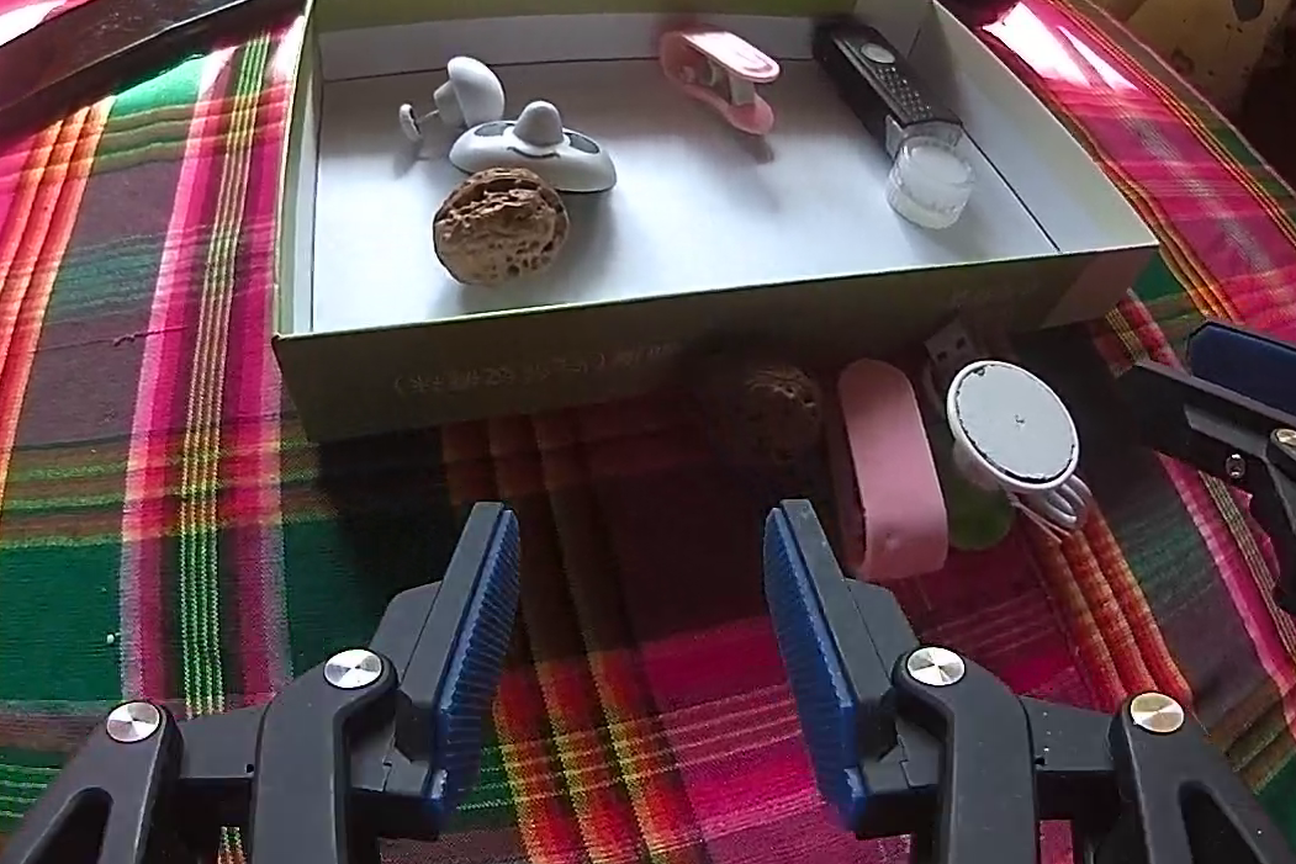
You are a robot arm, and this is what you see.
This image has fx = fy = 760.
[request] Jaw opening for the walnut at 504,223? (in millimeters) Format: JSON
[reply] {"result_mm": 31}
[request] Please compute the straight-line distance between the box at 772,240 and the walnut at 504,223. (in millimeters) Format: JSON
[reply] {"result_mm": 84}
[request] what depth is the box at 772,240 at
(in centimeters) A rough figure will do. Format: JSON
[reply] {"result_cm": 22}
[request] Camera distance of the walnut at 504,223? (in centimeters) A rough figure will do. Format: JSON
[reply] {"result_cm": 17}
